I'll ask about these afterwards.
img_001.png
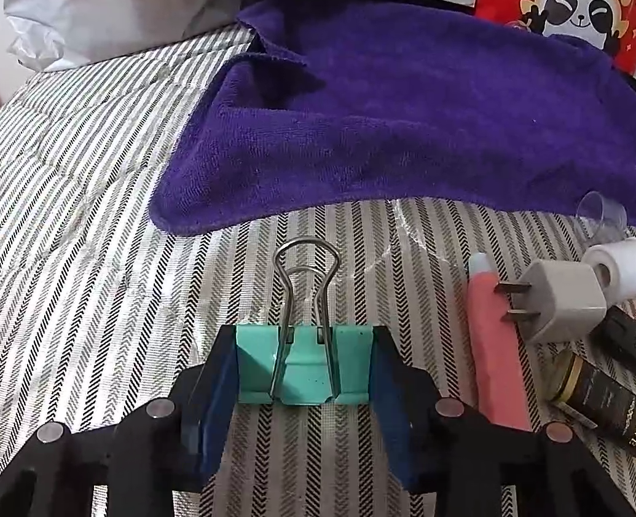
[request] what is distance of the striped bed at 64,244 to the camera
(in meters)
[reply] 0.15 meters
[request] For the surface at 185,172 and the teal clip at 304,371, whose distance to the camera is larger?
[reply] The surface at 185,172
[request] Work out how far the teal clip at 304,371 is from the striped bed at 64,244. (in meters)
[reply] 0.13 meters
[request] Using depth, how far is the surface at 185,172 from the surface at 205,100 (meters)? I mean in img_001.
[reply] 0.04 meters
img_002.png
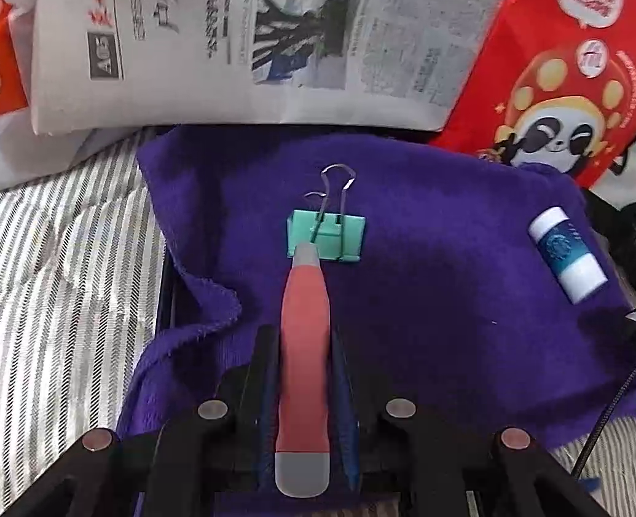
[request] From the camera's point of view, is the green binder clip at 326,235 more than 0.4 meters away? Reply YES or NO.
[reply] NO
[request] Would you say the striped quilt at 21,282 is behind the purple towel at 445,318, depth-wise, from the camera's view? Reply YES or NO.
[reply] NO
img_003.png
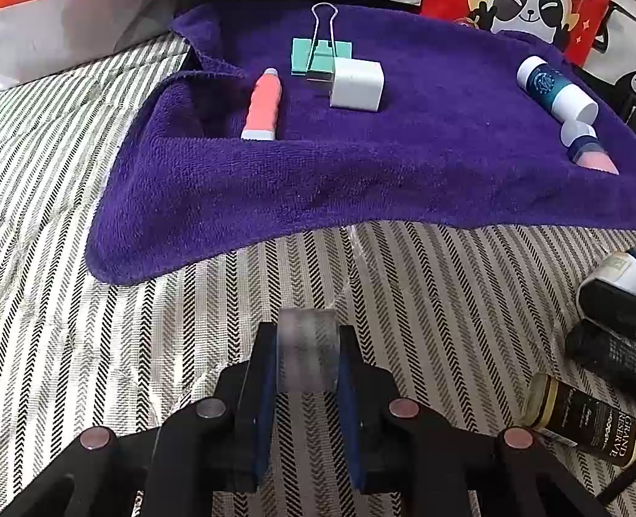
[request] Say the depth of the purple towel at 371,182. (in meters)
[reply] 0.15 meters
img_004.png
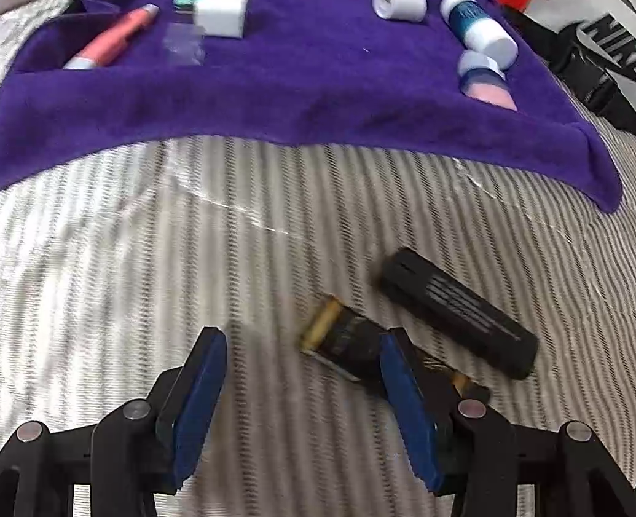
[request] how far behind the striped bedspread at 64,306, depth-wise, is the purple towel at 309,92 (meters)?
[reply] 0.03 meters
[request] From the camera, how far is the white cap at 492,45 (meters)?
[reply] 0.23 meters
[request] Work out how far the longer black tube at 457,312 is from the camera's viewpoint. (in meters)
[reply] 0.14 meters
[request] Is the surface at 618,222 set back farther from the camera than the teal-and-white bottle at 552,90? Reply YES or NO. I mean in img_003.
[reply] NO
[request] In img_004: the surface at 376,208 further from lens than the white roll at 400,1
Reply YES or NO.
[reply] NO
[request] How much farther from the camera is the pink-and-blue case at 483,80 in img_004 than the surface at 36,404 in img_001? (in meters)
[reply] 0.10 meters
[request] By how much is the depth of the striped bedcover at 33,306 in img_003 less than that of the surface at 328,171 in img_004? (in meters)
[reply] 0.05 meters
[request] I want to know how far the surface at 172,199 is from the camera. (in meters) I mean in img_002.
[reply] 0.18 meters
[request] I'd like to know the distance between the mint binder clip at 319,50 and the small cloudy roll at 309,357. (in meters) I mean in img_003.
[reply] 0.20 meters
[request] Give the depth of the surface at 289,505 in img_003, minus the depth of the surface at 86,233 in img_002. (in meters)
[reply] -0.10 meters
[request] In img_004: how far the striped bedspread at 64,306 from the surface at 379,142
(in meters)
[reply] 0.16 meters
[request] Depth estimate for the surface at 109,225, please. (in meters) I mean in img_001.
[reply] 0.16 meters
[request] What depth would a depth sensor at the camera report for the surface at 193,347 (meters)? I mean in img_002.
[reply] 0.15 meters
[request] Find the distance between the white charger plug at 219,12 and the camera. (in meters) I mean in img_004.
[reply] 0.18 meters
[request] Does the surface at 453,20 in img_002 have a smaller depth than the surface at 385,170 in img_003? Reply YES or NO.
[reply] NO
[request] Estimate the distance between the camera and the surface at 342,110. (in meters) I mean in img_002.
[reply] 0.22 meters
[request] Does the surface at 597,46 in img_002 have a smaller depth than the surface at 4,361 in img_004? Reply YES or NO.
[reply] NO
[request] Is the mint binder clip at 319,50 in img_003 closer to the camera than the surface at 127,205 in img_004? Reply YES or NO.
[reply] NO
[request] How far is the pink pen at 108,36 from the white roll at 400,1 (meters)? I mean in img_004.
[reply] 0.21 meters
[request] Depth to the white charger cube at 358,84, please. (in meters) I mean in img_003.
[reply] 0.20 meters
